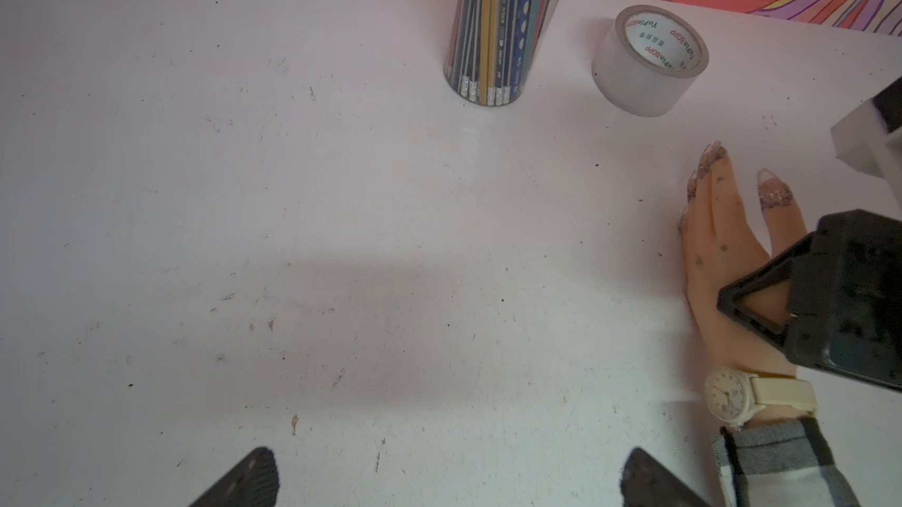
sideways alignment to the strap	Right: 19.5 centimeters.
fingertip approach distance the watch	9.6 centimeters.
L/R of the watch w.r.t. gripper	Right.
gripper advance to level with the strap	9.1 centimeters.
